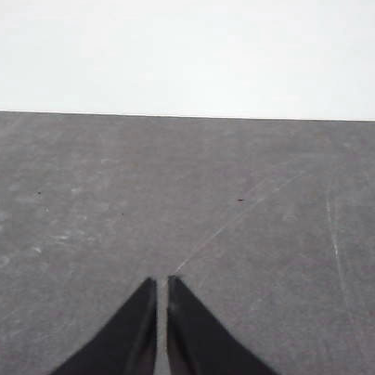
(1) Quick one: depth of pixel (252, 322)? Reply in plain English.
Solution: Pixel (252, 322) sits 31cm from the camera.
(2) For this photo, is pixel (193, 176) or pixel (205, 105) closer to the camera? Reply in plain English.
Solution: Out of pixel (193, 176) and pixel (205, 105), closest to the camera is pixel (193, 176).
(3) depth from camera for pixel (61, 52)
Reply in plain English.
Solution: The distance from the camera to pixel (61, 52) is 67cm.
(4) Between pixel (205, 105) and pixel (118, 350), how far is it? Reply in plain English.
Solution: Pixel (118, 350) and pixel (205, 105) sit about 66cm from each other.
(5) From the viewpoint of this shot, is pixel (348, 316) under 20cm away? Write 1 for yes and 0 for no.
Solution: 0
